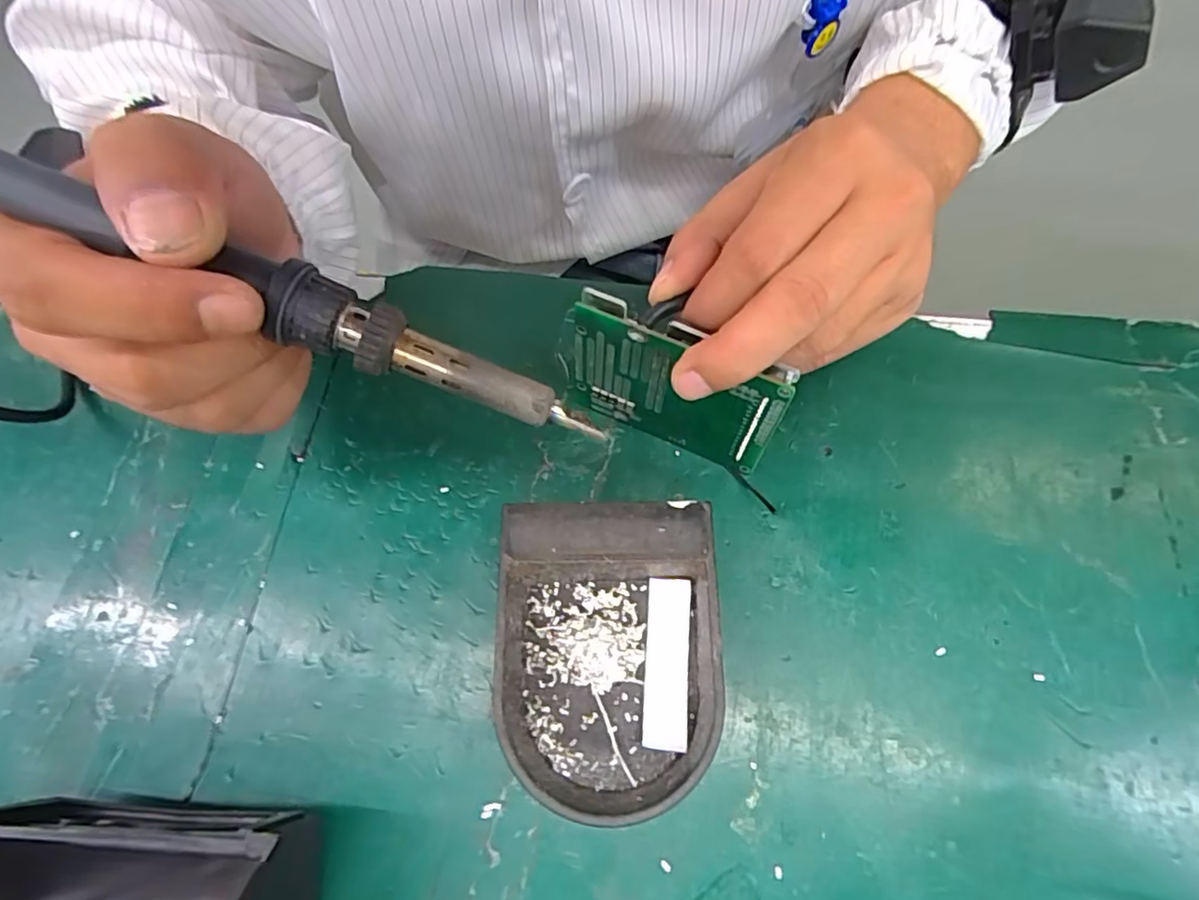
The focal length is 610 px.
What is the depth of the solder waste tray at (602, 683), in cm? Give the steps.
Opposite edges: (608, 503), (608, 827)
Real span ≈ 11.3 cm
Span in the image = 827 − 503 = 324 px
Distance = focal length × real span ÷ span in the image = 610 × 11.3 ÷ 324 = 21.3 cm
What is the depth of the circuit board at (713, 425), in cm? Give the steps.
Opposite edges: (570, 317), (788, 408)
Real span ≈ 9.1 cm
Span in the image = √((788 − 570)² + (408 − 317)²) = 236 px
Distance = focal length × real span ÷ span in the image = 610 × 9.1 ÷ 236 = 23.5 cm
